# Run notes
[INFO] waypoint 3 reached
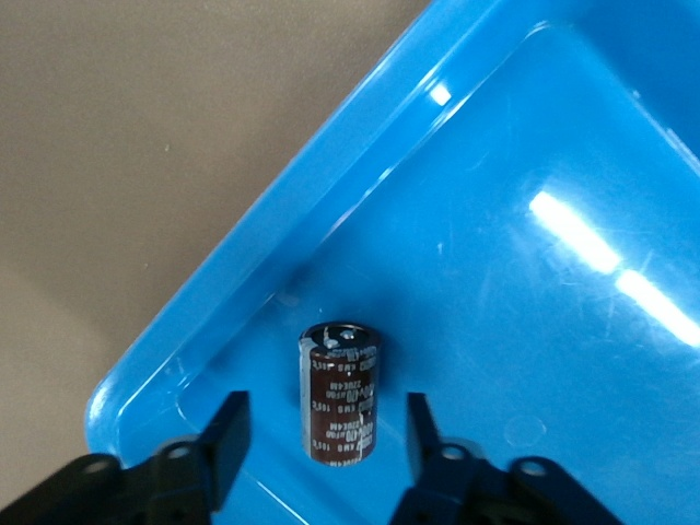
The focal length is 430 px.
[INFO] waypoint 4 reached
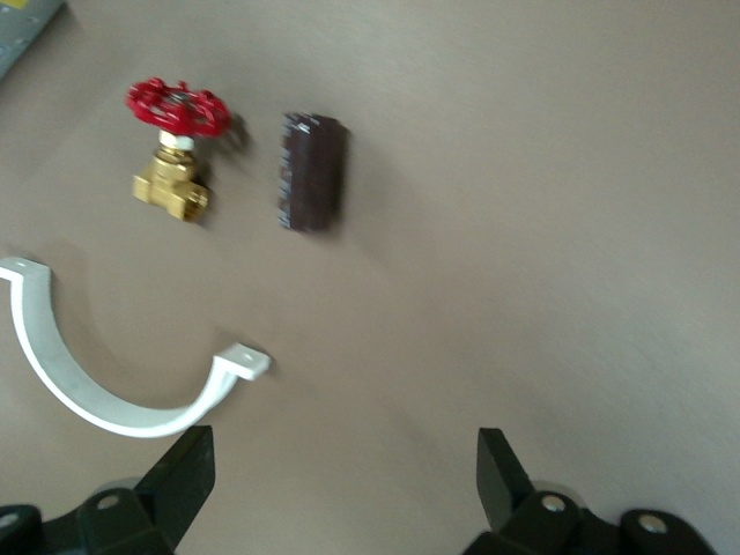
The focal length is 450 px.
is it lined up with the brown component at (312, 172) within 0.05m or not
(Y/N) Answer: N
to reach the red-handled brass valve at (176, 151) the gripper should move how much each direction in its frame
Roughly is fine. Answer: The move is 0.10m left, 0.13m up and 0.10m forward.
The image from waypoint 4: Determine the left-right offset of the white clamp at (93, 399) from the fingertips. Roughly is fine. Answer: 0.19m left.
